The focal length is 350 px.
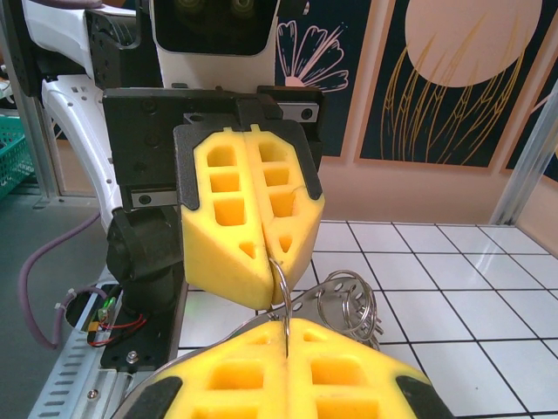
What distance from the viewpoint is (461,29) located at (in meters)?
0.626

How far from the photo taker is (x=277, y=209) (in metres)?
0.123

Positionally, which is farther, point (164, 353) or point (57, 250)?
point (57, 250)

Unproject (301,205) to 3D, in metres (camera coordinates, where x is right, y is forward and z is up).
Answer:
(0.008, 0.121, 0.003)

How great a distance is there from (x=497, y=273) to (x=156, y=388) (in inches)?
27.26

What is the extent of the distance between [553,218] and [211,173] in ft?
2.846

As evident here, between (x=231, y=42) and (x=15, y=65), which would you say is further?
(x=15, y=65)

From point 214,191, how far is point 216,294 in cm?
3.6

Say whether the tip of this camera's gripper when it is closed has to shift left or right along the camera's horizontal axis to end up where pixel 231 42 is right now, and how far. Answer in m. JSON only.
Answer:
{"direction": "left", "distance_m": 0.021}

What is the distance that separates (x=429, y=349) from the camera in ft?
1.473

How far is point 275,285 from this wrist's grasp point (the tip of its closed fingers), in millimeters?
18

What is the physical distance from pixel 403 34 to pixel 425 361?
547 millimetres

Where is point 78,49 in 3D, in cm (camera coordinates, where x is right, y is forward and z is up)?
(-18.0, 30.5, 14.6)

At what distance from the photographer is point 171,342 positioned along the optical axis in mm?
415

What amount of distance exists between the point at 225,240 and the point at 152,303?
0.358 metres

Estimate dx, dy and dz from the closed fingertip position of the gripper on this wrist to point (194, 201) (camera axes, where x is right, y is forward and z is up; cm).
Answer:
(-2.9, 1.8, 3.8)

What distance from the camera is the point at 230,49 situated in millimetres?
139

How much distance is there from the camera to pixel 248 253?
0.110 meters

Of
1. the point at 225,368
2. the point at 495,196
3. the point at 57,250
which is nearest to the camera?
the point at 225,368

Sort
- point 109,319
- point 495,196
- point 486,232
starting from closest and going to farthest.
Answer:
1. point 109,319
2. point 486,232
3. point 495,196

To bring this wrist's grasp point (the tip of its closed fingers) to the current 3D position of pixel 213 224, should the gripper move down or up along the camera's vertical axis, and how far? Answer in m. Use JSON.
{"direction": "up", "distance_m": 0.031}

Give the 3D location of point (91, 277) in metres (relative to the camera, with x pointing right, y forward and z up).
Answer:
(-0.275, 0.503, -0.094)

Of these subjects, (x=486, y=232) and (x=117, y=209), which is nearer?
(x=117, y=209)

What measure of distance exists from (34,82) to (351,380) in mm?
484

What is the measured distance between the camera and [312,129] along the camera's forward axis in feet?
0.585

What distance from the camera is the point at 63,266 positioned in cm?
51.2

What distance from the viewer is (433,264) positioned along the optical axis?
61.7cm
